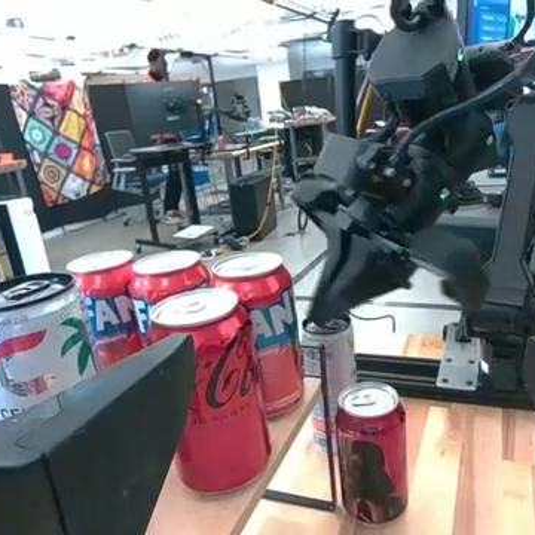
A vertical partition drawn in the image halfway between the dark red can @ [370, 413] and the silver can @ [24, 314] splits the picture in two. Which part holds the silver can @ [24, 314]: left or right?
left
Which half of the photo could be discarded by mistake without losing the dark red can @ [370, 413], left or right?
left
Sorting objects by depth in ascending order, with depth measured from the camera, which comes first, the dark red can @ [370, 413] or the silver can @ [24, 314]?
the silver can
